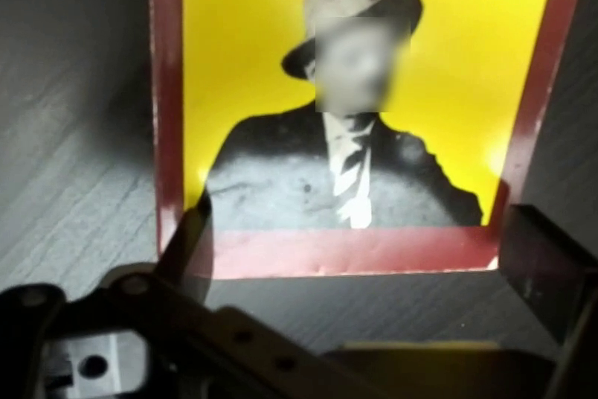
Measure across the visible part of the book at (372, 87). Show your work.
Actual size: about 10.5 cm
Opposite edges: (152, 87), (550, 87)
Apparent size = 550 - 152 = 398 px
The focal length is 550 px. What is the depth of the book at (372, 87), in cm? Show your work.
Depth = focal length * actual size / apparent size = 550 * 10.5 / 398 = 14.5 cm
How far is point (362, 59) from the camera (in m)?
0.14
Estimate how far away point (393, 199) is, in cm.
15.3
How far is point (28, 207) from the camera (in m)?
0.16
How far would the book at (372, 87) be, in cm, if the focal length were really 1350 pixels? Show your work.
Depth = focal length * actual size / apparent size = 1350 * 10.5 / 398 = 35.6 cm
